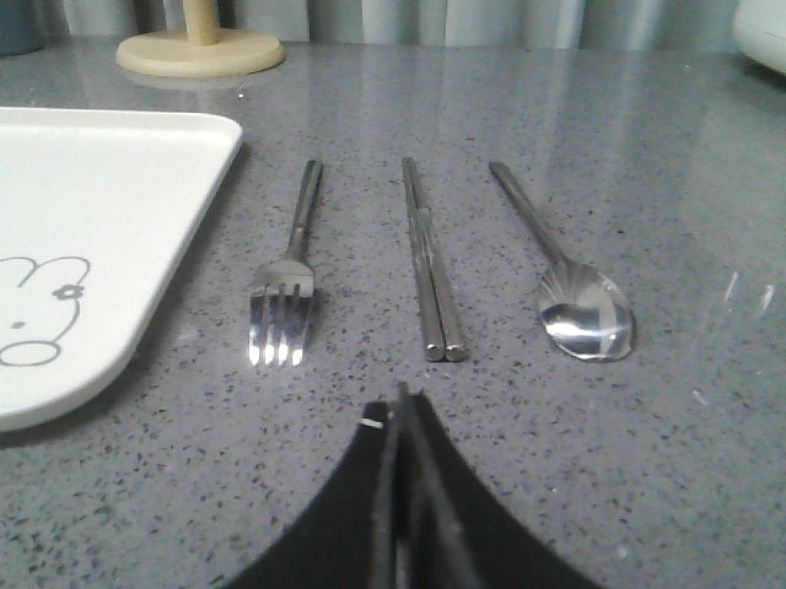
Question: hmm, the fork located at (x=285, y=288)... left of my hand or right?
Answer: Left, that's it.

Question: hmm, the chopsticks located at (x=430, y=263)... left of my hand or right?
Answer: Right, that's it.

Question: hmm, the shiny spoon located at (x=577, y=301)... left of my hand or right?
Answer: Right, that's it.

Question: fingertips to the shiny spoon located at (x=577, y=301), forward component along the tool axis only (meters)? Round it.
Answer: 0.14 m in the pointing direction.

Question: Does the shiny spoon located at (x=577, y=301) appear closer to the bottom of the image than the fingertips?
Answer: No.

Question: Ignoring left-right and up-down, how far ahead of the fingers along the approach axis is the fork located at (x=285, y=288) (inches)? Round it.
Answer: 5 in or so.

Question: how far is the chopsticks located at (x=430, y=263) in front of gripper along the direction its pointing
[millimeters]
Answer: Approximately 155 mm.

